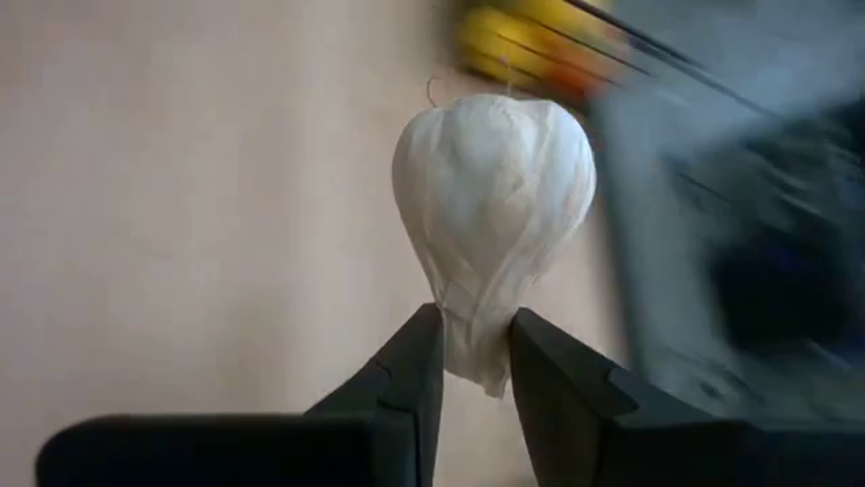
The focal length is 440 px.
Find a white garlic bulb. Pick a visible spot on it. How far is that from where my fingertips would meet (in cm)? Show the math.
Where the fingertips would meet: pixel (477, 320), depth ≈ 10.9 cm
White garlic bulb: pixel (493, 183), depth ≈ 9.3 cm
Forward = object depth − fingertip depth = 9.3 − 10.9 = -1.6 cm
Right of the fingertips ≈ 0.2 cm
Down from the fingertips ≈ -3.2 cm
Distance = √(forward² + right² + down²) = √((-1.6)² + 0.2² + (-3.2)²) = 3.6 cm
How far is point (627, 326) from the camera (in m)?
0.421
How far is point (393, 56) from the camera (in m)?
0.353
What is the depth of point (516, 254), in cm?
9.6
